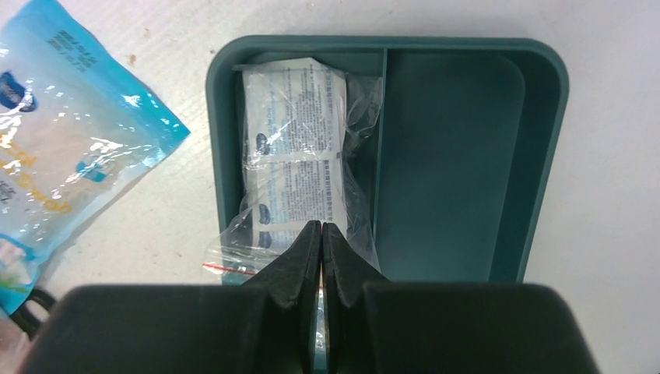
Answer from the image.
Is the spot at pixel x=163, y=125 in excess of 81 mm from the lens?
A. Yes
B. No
A
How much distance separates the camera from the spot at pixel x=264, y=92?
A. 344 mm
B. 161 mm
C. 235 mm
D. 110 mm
B
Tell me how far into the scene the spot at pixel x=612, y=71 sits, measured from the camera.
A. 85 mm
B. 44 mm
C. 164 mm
C
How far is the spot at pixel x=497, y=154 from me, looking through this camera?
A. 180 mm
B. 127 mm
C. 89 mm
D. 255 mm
A
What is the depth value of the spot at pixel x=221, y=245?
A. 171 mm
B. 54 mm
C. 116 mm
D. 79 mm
A
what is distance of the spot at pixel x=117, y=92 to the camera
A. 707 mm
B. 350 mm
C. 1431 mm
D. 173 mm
D
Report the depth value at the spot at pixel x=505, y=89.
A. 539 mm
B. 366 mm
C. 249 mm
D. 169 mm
D
